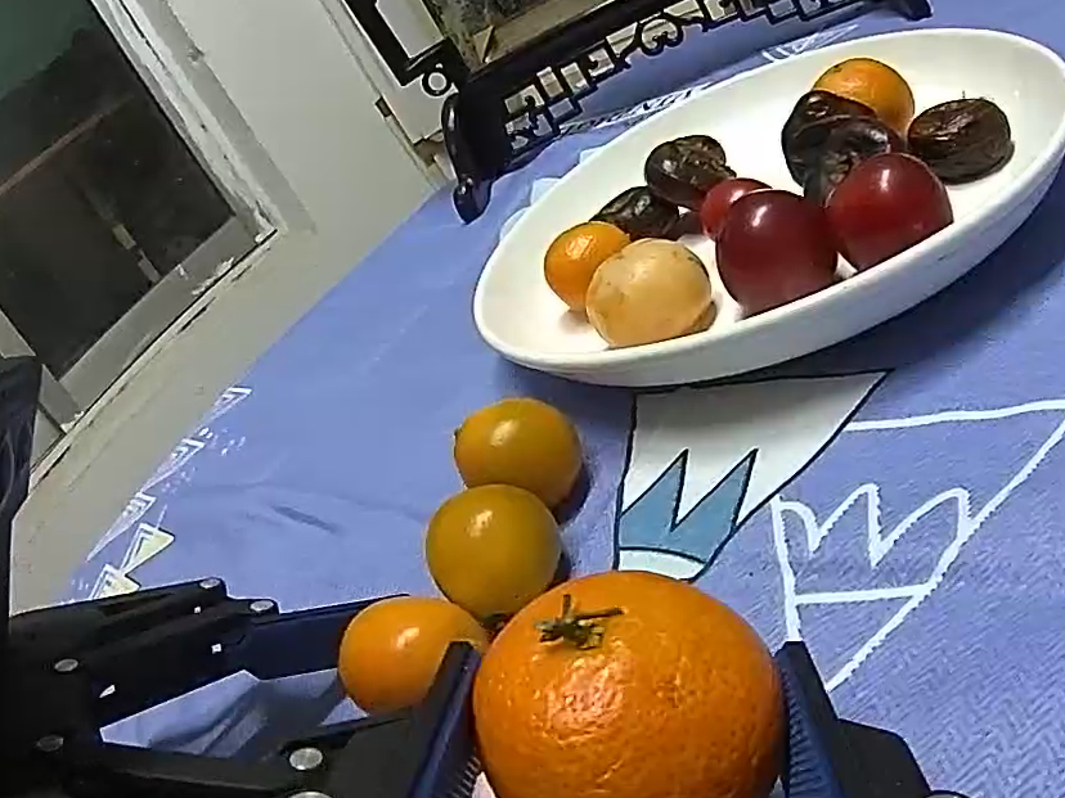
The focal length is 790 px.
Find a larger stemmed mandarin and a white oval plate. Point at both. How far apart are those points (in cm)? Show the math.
Larger stemmed mandarin: pixel (625, 720), depth ≈ 9.4 cm
White oval plate: pixel (754, 357), depth ≈ 21.8 cm
Gap across the image ≈ 7.0 cm
Depth gap = 21.8 - 9.4 = 12.4 cm
Distance = √(gap across the image² + depth gap²) = √(7.0² + 12.4²) = 14.2 cm
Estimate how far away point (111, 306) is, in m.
1.206
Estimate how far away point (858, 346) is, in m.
0.232
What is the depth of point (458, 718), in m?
0.102
